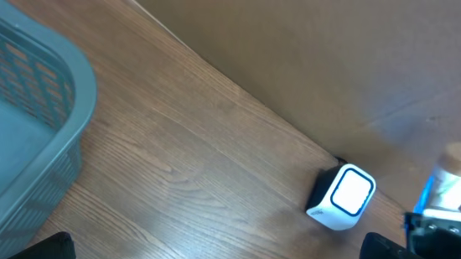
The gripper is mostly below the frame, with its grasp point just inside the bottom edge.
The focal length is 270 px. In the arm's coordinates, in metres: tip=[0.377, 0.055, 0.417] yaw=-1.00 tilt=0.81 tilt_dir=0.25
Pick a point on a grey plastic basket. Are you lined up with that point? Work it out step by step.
Grey plastic basket: at (12, 63)
Where the gripper would land if lowered vertically: (135, 238)
Gap right in the image ≈ -0.168 m
Gap up in the image ≈ 0.194 m
Image right, in the arm's axes = (cos(yaw), sin(yaw)) = (cos(-1.00), sin(-1.00)) = (0.540, -0.841)
Image up, in the arm's axes = (-sin(yaw), cos(yaw)) = (0.841, 0.540)
Move = gap right × image right + gap up × image up = -0.168 × (0.540, -0.841) + 0.194 × (0.841, 0.540) = (0.072, 0.246) m
Target = tip + move = (0.377, 0.055) + (0.072, 0.246) = (0.449, 0.301) m
Length of the move = √(0.072² + 0.246²) = 0.256 m
Lined up (within 0.02 m)? 0.256 ≥ 0.02, so no
